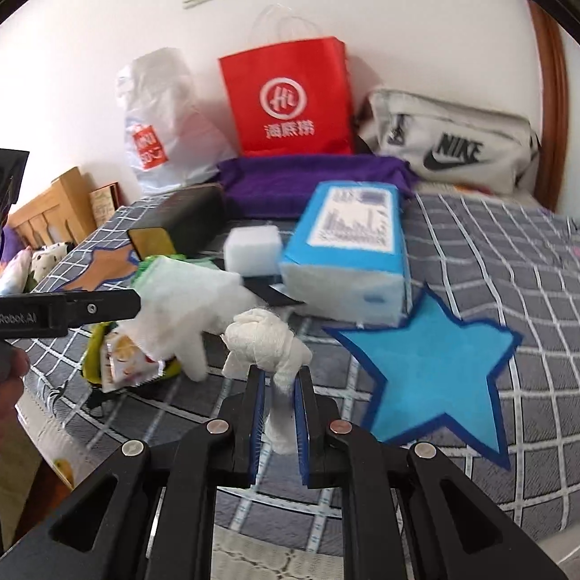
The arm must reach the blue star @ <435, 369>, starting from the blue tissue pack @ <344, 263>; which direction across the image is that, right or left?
right

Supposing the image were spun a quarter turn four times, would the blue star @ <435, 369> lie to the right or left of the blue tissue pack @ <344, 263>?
right

